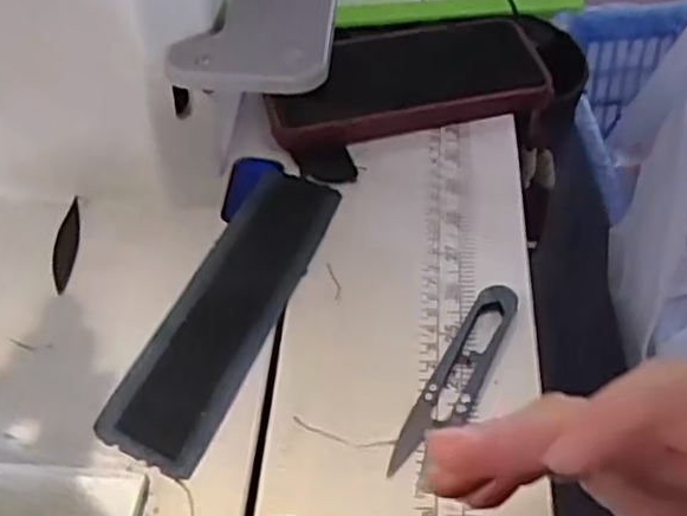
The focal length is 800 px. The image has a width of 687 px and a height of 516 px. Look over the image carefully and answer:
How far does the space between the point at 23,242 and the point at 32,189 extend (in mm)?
30

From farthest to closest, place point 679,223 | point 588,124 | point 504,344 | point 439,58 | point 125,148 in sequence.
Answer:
point 588,124 > point 679,223 > point 439,58 > point 125,148 > point 504,344

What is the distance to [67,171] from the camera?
16.05 inches

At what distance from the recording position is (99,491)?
12.06 inches

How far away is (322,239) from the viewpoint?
16.01 inches

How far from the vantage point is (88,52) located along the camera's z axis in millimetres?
357

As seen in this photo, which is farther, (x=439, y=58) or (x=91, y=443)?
(x=439, y=58)

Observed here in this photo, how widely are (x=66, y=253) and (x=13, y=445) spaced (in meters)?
0.10

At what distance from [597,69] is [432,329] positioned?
1.986 ft

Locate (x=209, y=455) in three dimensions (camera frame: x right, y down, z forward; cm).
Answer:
(-5.4, 8.0, 32.6)

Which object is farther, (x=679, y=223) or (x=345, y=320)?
(x=679, y=223)

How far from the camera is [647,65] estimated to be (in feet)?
2.85

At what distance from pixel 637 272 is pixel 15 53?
0.43 meters

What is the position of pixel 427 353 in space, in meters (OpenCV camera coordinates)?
(0.038, 0.043, 0.355)

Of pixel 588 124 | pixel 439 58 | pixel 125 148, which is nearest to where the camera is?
pixel 125 148

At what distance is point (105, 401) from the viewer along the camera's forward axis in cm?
34.0

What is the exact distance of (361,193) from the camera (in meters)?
0.43

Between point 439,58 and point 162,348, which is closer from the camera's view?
point 162,348

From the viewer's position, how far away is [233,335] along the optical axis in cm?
37.1

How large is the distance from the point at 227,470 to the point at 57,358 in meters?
0.09

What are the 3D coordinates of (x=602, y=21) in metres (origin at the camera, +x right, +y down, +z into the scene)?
(0.266, -0.243, 0.808)

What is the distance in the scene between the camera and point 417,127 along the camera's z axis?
45.6cm

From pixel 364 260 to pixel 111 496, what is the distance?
0.16 meters
